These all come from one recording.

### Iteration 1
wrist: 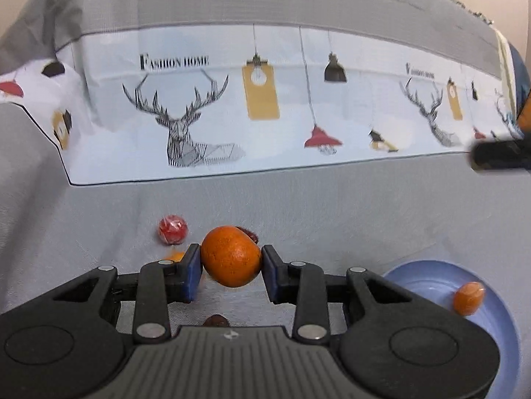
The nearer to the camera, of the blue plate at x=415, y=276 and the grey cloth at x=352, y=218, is the blue plate.

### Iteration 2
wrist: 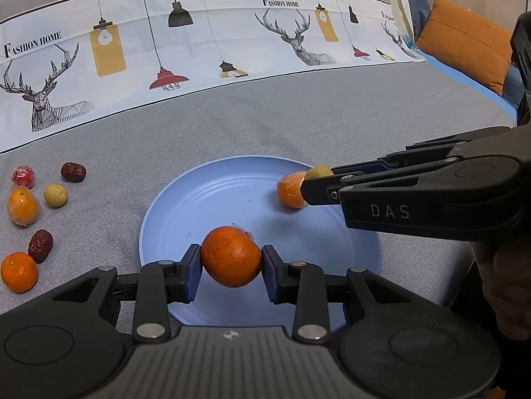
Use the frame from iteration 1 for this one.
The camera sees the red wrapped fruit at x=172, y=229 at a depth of 27.1cm.
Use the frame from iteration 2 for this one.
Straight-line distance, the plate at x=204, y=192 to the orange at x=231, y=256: 14.1cm.
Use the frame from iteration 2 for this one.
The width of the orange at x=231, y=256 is 2.9cm.
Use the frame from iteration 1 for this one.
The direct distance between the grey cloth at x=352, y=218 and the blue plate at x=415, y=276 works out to 11.8cm.
